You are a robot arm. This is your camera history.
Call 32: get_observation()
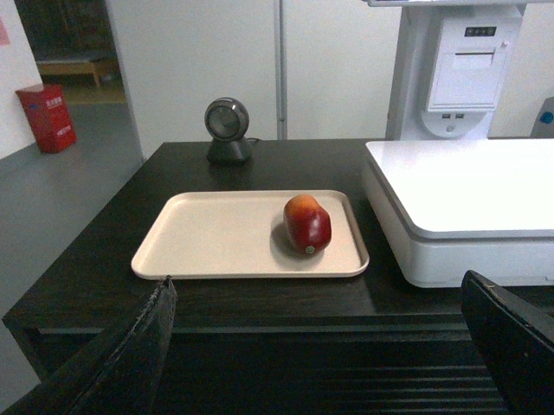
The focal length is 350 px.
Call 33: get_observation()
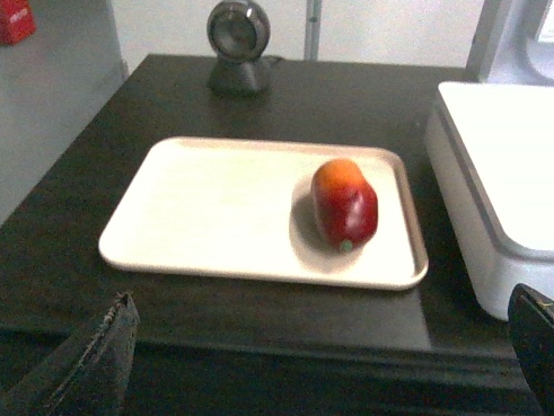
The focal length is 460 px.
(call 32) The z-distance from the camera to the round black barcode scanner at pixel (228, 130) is 0.727 metres.
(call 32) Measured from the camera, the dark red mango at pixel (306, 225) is 0.436 metres away.
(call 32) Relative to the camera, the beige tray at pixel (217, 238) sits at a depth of 0.502 metres.
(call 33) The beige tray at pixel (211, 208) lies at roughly 0.476 metres from the camera.
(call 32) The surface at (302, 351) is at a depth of 0.387 metres.
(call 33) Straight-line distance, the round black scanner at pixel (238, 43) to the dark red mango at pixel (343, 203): 0.373 metres.
